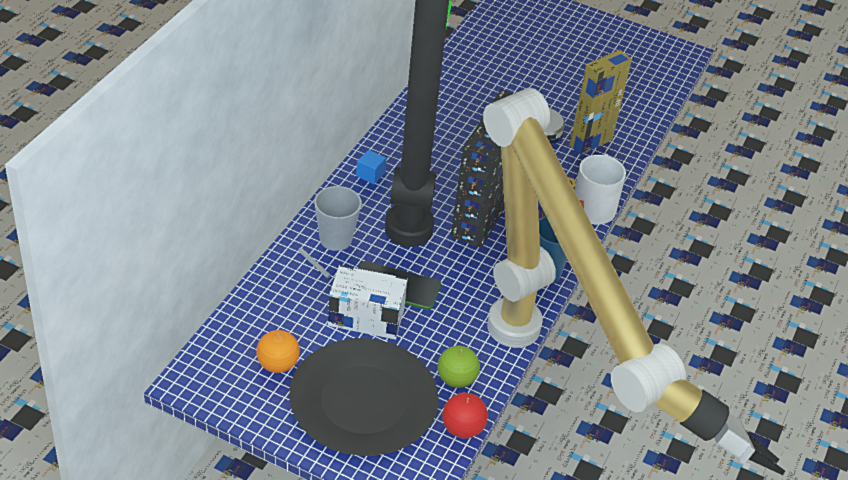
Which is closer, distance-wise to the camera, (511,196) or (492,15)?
(511,196)

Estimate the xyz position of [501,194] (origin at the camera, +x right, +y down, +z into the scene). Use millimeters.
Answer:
(139, -81, 2412)

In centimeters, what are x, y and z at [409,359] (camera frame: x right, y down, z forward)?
(-2.4, 19.5, 219.9)

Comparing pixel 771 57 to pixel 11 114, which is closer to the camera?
pixel 11 114

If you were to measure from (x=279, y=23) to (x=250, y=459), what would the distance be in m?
1.01

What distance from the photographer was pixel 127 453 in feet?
8.52

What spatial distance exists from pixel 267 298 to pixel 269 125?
469 millimetres

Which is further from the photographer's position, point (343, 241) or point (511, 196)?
point (343, 241)

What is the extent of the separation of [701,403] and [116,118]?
97.8 centimetres

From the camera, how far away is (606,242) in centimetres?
355.8

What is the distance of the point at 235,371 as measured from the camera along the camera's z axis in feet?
7.11

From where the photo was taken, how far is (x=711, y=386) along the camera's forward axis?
10.620 ft

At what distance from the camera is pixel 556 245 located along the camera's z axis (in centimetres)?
228.3

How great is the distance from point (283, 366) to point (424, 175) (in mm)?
415

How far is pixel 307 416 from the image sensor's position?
2101mm

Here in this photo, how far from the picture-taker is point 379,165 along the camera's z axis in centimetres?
249.0

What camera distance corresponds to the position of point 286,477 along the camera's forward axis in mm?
2948

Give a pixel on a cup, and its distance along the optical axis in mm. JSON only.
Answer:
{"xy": [337, 216], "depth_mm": 2400}
